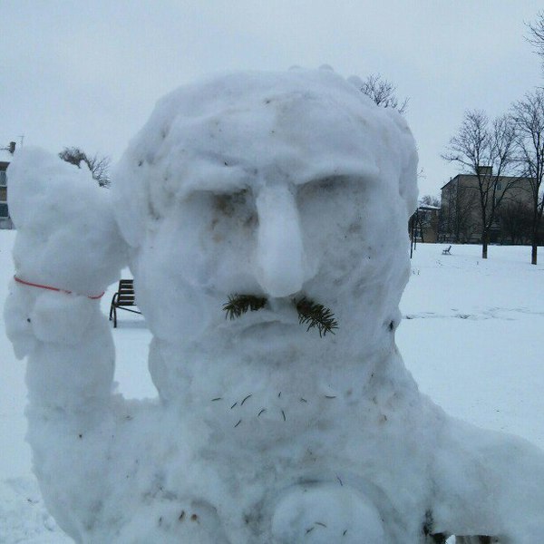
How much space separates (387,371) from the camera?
4.51 ft

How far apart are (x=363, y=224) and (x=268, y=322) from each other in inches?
11.8

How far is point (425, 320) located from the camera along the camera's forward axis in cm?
869

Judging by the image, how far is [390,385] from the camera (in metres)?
1.37

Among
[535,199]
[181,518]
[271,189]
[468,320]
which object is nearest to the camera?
[271,189]

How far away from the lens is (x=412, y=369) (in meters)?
5.77

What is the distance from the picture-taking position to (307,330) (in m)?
1.20

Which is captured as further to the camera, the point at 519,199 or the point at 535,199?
the point at 519,199

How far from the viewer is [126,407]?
1481mm

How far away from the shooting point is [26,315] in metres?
1.32

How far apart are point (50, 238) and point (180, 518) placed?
2.41ft

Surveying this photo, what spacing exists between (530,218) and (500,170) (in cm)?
1415

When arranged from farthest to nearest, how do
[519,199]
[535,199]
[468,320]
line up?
[519,199], [535,199], [468,320]

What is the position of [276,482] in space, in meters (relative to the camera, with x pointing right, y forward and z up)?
(0.01, 1.29, -0.51)

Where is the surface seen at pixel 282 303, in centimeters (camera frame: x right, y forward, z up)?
(2, 117, -7)

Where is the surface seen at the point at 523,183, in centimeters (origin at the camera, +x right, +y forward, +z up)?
(1775, 3766, 624)

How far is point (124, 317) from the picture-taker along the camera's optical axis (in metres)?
8.52

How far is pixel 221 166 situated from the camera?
110 centimetres

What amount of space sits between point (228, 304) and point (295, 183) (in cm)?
29

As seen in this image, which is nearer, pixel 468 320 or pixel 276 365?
pixel 276 365

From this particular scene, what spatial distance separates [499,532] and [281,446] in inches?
24.5

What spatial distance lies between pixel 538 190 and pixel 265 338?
24.3 m
